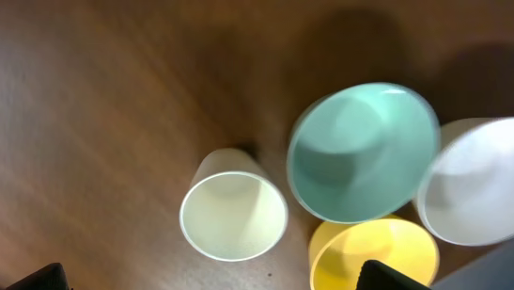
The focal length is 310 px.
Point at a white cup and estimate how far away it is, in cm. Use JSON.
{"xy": [465, 199], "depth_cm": 31.3}
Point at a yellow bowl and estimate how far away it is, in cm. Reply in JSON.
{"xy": [390, 240], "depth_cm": 33.2}
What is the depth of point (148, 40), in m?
0.256
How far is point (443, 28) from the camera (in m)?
0.255
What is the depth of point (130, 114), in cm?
27.8
